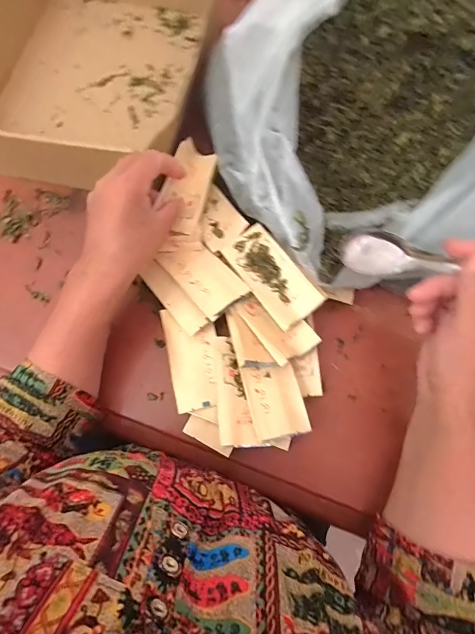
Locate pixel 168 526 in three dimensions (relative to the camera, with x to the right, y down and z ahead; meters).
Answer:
(-0.046, 0.142, 0.244)

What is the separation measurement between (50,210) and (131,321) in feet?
0.583

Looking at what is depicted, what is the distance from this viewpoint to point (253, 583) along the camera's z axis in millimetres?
226

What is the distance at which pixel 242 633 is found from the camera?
0.198 metres

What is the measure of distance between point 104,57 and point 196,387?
466mm

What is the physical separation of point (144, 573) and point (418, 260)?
0.314 metres

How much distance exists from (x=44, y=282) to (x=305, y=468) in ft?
1.172

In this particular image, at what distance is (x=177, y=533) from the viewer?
0.798ft

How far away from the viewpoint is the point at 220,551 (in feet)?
0.814

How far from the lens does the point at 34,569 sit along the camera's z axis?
0.596 feet

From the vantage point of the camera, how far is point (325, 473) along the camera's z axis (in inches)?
14.36

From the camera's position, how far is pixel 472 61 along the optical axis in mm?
370

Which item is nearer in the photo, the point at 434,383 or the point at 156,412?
the point at 434,383

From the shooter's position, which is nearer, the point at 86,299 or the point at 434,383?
the point at 434,383

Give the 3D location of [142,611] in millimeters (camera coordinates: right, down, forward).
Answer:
(-49, 150, 184)

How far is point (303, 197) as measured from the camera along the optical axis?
1.123 ft

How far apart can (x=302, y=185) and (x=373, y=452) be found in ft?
0.898

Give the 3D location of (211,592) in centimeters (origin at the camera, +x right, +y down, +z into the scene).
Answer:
(-1.6, 17.0, 22.2)

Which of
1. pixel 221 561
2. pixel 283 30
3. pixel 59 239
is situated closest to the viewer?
pixel 221 561

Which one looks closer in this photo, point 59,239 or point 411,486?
point 411,486

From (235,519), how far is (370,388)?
192 millimetres

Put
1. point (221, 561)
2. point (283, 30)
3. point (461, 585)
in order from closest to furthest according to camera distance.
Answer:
point (221, 561) → point (461, 585) → point (283, 30)

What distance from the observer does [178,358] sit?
0.367 metres
